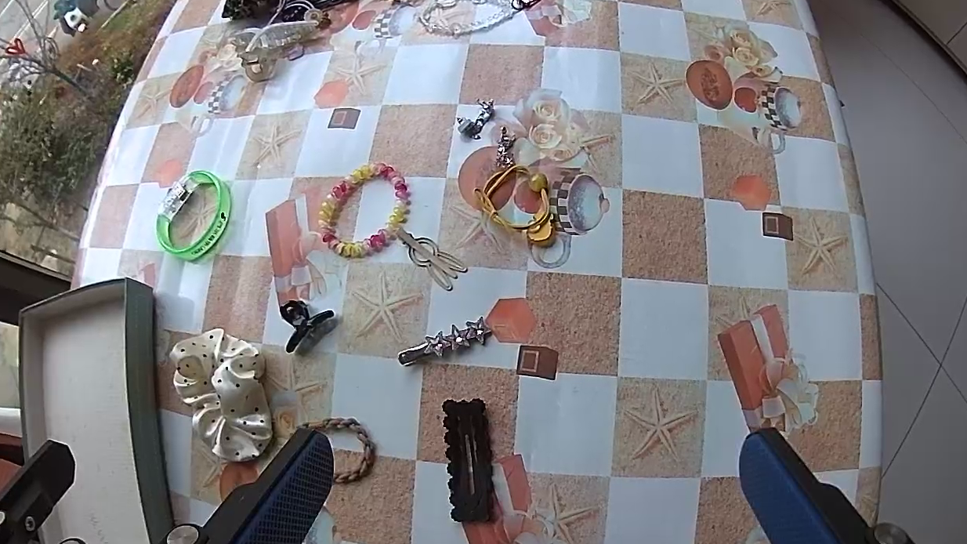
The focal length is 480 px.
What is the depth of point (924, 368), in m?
0.879
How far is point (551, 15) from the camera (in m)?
0.376
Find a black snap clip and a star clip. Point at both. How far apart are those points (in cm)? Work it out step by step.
Black snap clip: at (469, 460), depth ≈ 29.5 cm
Star clip: at (446, 346), depth ≈ 31.3 cm
Difference across the image ≈ 7.4 cm
Depth difference = 31.3 − 29.5 = 1.8 cm
Distance = √(difference across the image² + depth difference²) = √(7.4² + 1.8²) = 7.6 cm
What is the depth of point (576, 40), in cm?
36.9
